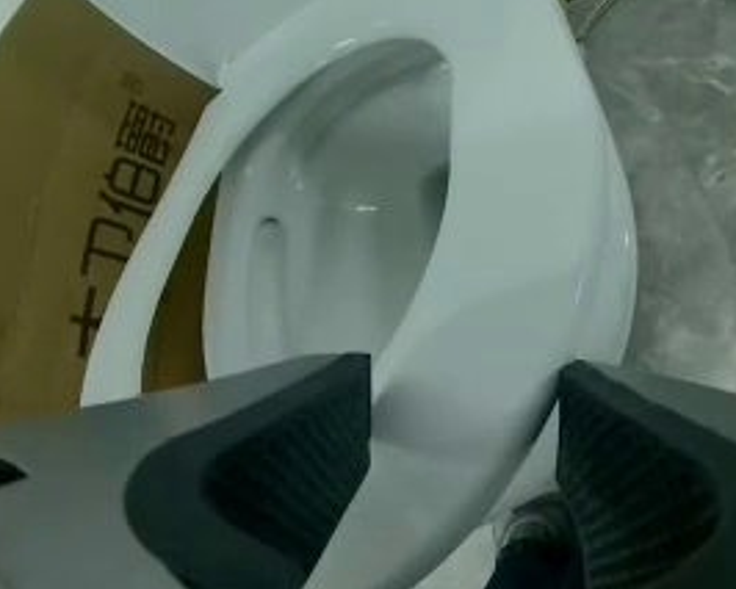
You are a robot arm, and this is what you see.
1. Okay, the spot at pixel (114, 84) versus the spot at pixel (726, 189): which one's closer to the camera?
The spot at pixel (726, 189)
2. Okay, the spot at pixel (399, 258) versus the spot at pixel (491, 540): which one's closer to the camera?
The spot at pixel (399, 258)
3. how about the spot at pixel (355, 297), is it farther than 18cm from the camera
Yes
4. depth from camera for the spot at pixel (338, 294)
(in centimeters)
43.2cm
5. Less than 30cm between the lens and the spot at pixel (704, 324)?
No
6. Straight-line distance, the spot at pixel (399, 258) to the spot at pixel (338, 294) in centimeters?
7.8cm
